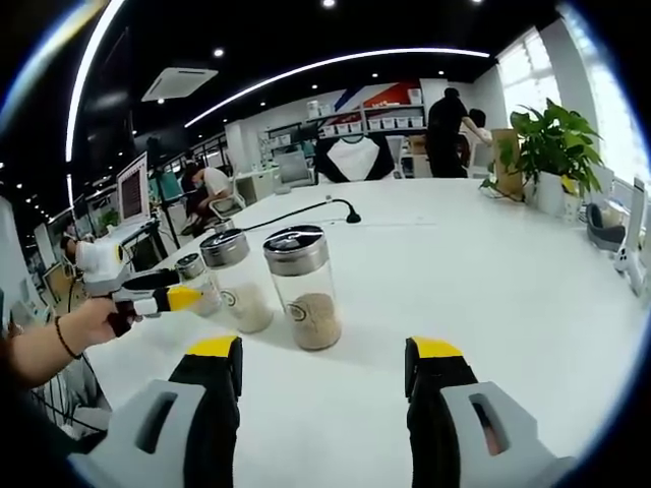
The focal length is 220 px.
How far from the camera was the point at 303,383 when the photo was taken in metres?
0.17

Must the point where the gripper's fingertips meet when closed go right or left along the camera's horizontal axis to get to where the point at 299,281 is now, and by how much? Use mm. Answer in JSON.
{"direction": "left", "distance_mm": 30}

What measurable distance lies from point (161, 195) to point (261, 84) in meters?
3.17

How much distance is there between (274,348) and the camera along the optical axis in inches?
8.54

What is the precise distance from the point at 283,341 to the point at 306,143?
3940 millimetres

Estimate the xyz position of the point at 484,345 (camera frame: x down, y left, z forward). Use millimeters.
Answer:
(105, -167, 157)

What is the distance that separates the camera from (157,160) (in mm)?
1355

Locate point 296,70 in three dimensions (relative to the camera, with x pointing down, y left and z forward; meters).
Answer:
(-3.043, 0.473, 2.838)

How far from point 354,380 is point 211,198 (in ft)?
7.51

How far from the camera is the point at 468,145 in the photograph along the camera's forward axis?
166.6cm

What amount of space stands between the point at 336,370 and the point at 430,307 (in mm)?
135

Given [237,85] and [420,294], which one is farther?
[237,85]

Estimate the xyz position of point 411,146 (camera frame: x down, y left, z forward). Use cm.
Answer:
(-127.1, -114.9, 243.8)

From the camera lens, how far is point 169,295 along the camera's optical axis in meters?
0.21

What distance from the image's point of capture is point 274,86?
414.2 centimetres

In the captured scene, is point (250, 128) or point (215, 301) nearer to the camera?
point (215, 301)

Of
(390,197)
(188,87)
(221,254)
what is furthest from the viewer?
(188,87)

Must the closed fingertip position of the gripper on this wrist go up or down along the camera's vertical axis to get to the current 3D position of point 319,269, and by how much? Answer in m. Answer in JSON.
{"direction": "up", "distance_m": 0.035}

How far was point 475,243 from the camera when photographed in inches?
13.12

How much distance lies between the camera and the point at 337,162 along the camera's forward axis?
1.21 meters

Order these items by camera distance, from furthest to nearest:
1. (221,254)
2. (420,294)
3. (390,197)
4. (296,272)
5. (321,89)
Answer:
(321,89) > (390,197) > (420,294) > (221,254) > (296,272)

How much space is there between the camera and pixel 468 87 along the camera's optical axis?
296.1 centimetres

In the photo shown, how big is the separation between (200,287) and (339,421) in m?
0.24

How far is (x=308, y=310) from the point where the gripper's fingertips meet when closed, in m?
0.06

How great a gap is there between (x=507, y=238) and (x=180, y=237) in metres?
2.50

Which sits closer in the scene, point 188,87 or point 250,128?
point 188,87

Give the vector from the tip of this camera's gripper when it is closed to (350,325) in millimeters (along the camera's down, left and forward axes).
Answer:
(38, -19, 105)
